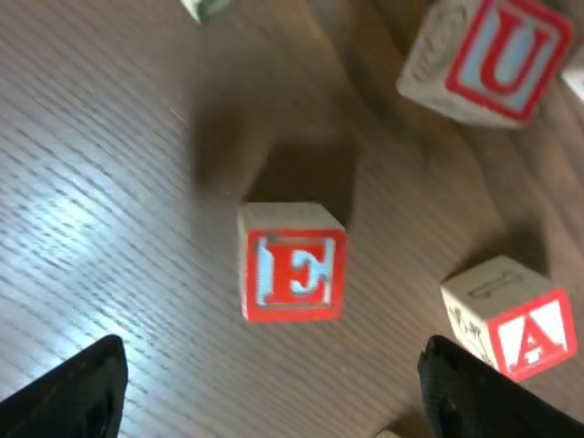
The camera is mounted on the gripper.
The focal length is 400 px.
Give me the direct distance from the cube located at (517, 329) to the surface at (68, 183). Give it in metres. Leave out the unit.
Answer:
0.159
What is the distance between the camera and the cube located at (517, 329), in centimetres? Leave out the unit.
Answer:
13.8
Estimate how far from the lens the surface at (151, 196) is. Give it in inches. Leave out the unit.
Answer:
5.2
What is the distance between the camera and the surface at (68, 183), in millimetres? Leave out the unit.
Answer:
126
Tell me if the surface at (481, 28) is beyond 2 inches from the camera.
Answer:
Yes.
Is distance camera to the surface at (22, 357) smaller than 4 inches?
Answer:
No.
